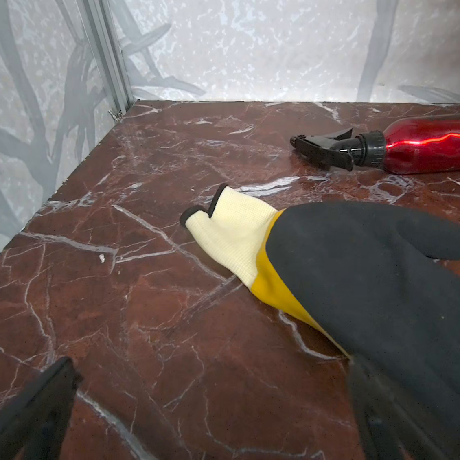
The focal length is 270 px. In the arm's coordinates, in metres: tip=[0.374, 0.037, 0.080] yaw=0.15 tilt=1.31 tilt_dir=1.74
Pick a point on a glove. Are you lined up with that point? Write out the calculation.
Glove: at (337, 262)
Where the gripper would land if lowered vertically: (221, 426)
Offset right in the picture ≈ 0.076 m
Offset up in the picture ≈ 0.070 m
Picture right, in the arm's axes = (cos(yaw), sin(yaw)) = (cos(0.15), sin(0.15)) = (0.989, 0.149)
Picture up, in the arm's axes = (-sin(yaw), cos(yaw)) = (-0.149, 0.989)
Move = offset right × picture right + offset up × picture up = 0.076 × (0.989, 0.149) + 0.070 × (-0.149, 0.989) = (0.065, 0.081) m
New position = tip + move = (0.374, 0.037) + (0.065, 0.081) = (0.439, 0.118) m
Distance to move = √(0.065² + 0.081²) = 0.104 m
Lined up (within 0.02 m)? 0.104 ≥ 0.02, so no
